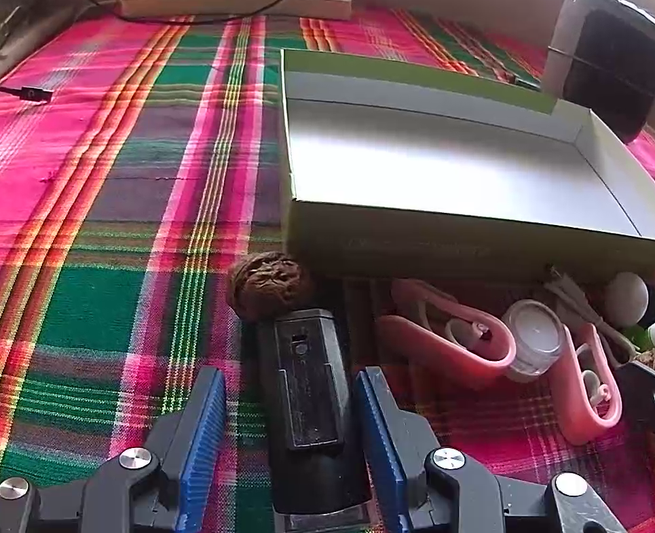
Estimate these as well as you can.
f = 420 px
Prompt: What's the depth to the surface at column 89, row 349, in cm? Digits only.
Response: 12.5

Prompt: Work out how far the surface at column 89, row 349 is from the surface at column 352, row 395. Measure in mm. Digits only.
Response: 90

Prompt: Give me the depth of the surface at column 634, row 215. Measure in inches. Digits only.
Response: 9.1

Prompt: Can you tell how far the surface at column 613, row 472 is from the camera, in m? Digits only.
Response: 0.121

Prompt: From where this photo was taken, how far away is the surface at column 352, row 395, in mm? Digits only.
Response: 115

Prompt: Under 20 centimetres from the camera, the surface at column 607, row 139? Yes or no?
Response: No.

